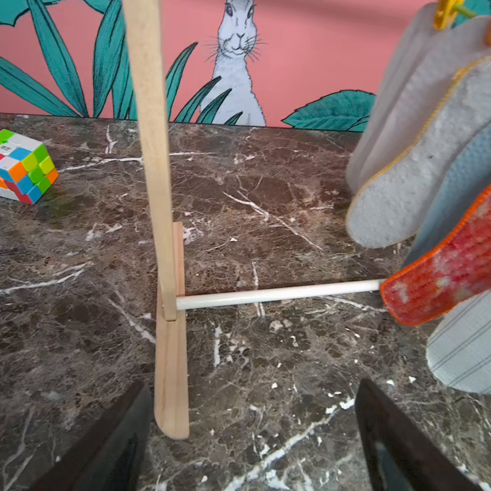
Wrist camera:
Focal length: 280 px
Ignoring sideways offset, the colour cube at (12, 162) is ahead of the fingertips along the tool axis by 10.2 inches.
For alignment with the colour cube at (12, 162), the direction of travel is left.
